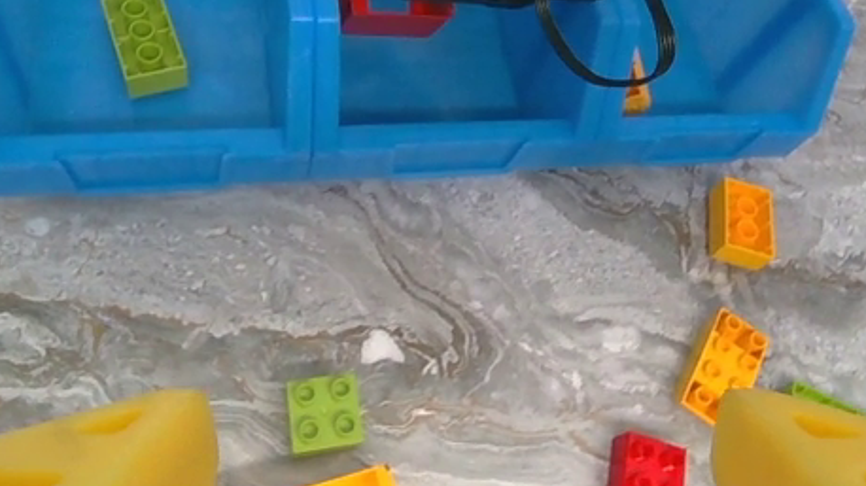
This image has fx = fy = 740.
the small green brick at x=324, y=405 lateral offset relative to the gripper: 6 centimetres left
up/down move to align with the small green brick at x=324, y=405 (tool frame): 18 centimetres down
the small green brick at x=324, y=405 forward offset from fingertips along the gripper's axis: 18 centimetres
